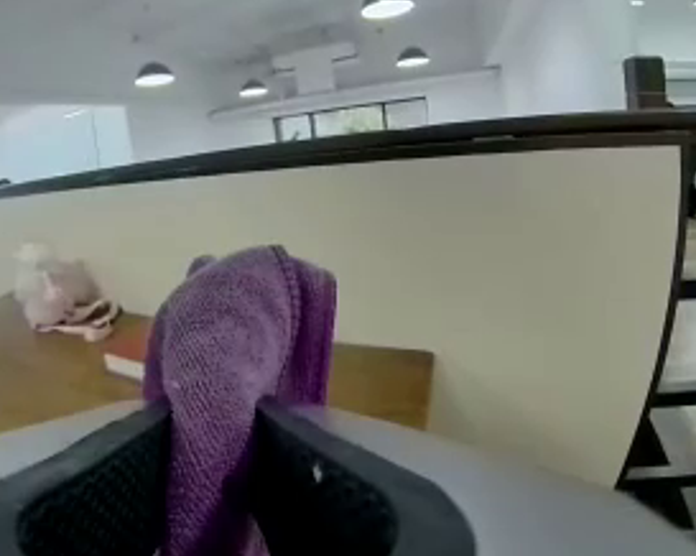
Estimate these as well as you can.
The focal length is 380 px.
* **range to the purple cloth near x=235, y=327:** 105 millimetres
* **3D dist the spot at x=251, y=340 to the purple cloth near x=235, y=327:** 6 millimetres
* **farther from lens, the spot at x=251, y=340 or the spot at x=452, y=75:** the spot at x=452, y=75
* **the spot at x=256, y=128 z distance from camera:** 6072 millimetres
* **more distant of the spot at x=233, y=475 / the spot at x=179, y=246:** the spot at x=179, y=246
